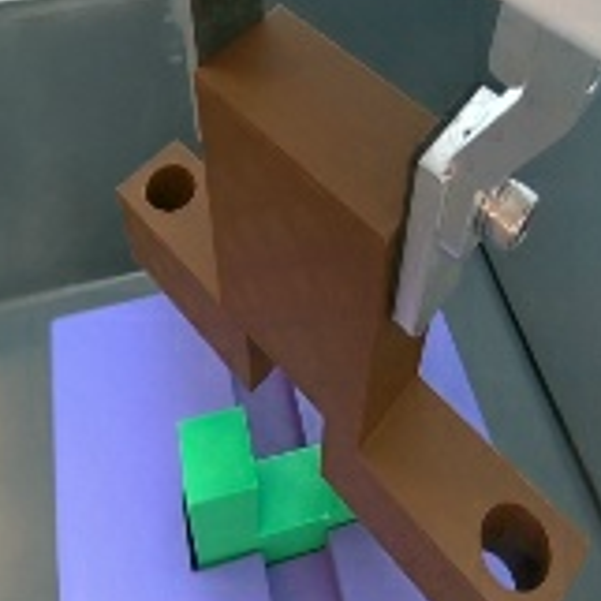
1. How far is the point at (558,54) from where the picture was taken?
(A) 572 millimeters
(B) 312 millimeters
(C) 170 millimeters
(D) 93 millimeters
D
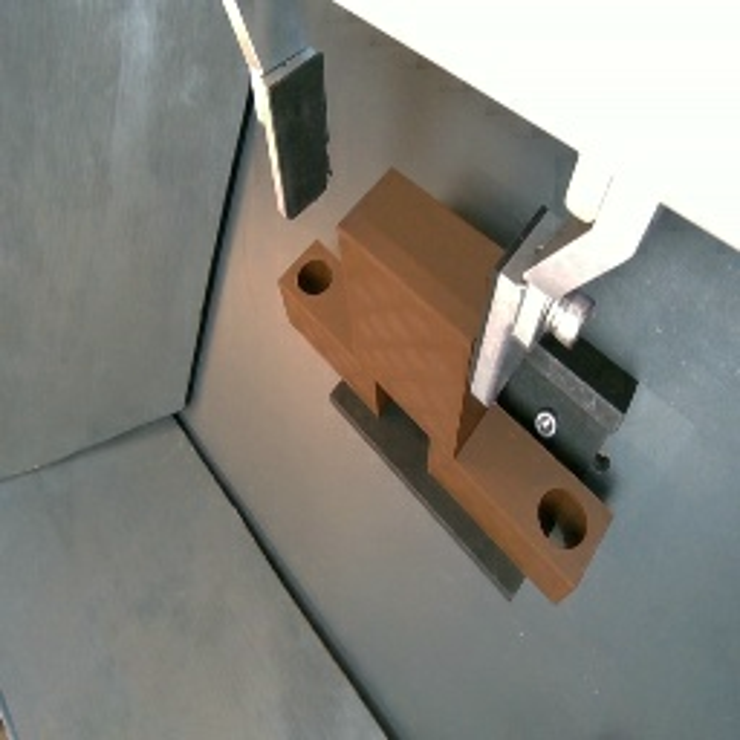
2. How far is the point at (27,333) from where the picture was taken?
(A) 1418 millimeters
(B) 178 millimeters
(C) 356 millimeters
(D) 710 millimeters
C
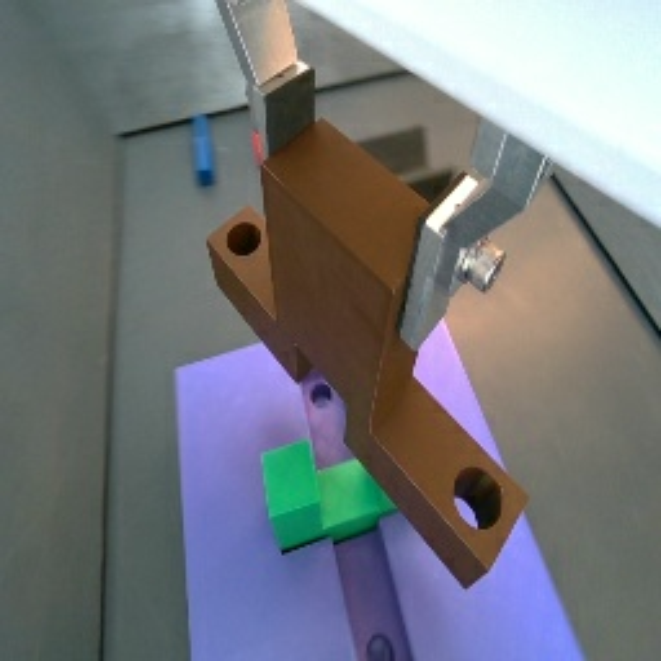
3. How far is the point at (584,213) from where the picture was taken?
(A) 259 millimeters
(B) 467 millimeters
B
